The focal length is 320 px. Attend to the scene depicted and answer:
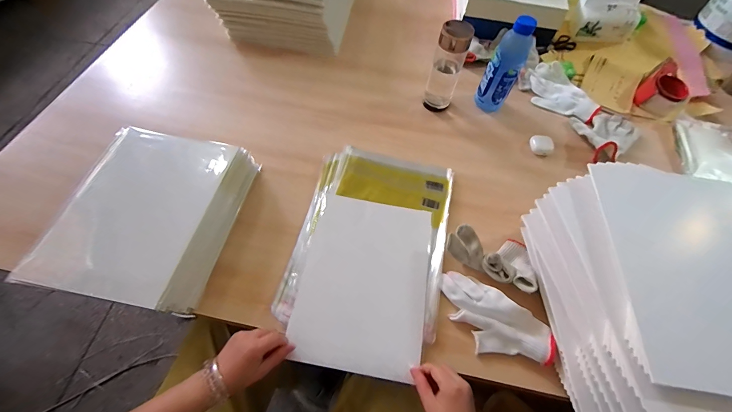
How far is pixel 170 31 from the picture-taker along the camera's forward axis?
0.950 metres

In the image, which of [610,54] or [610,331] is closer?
[610,331]

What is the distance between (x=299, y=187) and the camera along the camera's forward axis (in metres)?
0.642

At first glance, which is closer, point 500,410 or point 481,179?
point 481,179

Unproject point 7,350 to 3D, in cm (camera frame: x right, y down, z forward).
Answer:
(-123.7, 49.8, 109.5)

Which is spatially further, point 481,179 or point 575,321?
point 481,179

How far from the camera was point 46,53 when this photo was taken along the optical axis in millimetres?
1611

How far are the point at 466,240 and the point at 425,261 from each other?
7.8 cm

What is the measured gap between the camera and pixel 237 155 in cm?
56.9

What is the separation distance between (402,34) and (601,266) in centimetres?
79.7

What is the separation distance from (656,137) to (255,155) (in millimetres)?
900

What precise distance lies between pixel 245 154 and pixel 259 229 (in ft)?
0.463

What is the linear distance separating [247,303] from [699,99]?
1156 millimetres

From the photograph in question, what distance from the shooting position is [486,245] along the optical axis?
588mm

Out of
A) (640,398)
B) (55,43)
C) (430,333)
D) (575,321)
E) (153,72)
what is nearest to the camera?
(640,398)

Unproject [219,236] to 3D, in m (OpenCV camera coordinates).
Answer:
(-0.246, 0.051, 0.534)

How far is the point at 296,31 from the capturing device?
2.617 feet

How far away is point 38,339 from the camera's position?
111.3 cm

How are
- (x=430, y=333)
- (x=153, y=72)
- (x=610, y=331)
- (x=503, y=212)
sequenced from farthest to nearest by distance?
1. (x=153, y=72)
2. (x=503, y=212)
3. (x=430, y=333)
4. (x=610, y=331)

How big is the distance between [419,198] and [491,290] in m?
0.212

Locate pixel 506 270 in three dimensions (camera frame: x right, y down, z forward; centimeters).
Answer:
(23.3, 10.7, 52.6)

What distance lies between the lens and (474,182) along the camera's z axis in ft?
2.219

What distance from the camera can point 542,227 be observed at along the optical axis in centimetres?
48.4
